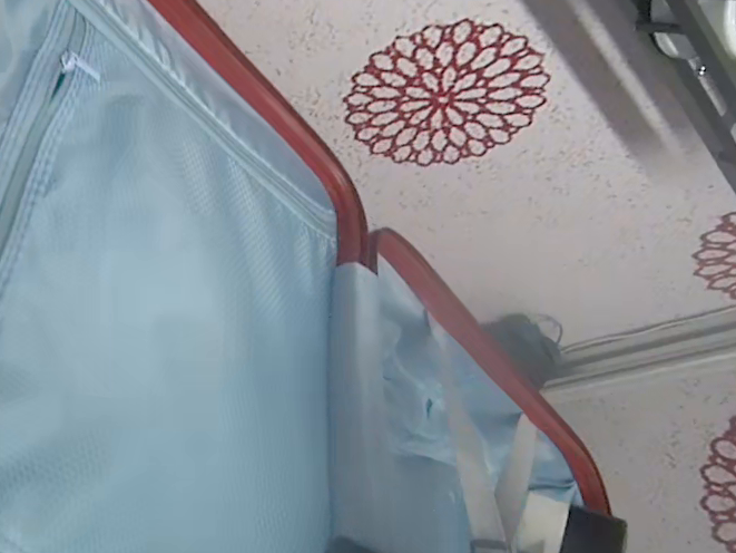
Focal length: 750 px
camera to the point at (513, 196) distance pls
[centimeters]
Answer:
Measured from the camera, the point at (513, 196) is 85.6 cm away.
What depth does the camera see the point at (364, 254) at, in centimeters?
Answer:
The estimated depth of the point at (364, 254) from the camera is 58.9 cm.
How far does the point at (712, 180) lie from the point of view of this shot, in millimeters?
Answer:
From the viewpoint of this photo, the point at (712, 180) is 856 mm away.
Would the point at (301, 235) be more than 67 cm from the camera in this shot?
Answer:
No.
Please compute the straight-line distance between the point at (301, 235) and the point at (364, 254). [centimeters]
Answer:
The real-world distance between the point at (301, 235) and the point at (364, 254) is approximately 6.8 cm.
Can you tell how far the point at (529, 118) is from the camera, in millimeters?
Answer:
From where the picture was taken, the point at (529, 118) is about 773 mm away.
